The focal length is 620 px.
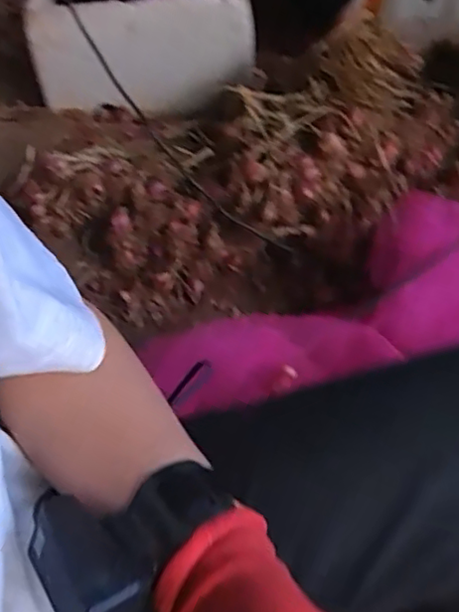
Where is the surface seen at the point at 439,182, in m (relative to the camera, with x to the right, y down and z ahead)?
(0.343, -0.202, 1.024)

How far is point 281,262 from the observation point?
108.4 cm

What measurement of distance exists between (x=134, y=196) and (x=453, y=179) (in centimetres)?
53.1

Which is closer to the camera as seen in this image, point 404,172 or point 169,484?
point 169,484

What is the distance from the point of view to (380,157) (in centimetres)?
98.1

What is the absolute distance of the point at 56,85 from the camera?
1414mm

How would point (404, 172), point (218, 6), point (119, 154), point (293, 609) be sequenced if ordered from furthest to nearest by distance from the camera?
point (218, 6)
point (119, 154)
point (404, 172)
point (293, 609)

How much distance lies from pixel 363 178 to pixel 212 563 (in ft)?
2.864

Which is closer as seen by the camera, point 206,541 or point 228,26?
point 206,541

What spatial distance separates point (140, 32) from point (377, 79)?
586 mm

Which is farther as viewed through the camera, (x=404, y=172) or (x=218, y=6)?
(x=218, y=6)

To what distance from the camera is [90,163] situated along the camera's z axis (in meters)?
1.108

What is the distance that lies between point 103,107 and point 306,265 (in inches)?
27.12

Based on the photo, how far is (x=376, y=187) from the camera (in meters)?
1.046

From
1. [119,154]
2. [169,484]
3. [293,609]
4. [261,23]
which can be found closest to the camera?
[293,609]

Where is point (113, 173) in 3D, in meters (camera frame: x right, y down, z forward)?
(-0.209, -0.239, 1.107)

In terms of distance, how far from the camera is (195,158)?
3.620 feet

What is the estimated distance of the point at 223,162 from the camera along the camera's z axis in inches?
41.22

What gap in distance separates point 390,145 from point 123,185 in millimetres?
454

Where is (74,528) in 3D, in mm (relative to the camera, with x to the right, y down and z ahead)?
(-71, 101, 280)

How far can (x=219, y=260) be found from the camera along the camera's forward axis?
108.3 centimetres

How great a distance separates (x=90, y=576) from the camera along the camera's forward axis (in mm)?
250

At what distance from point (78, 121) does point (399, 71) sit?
0.739m
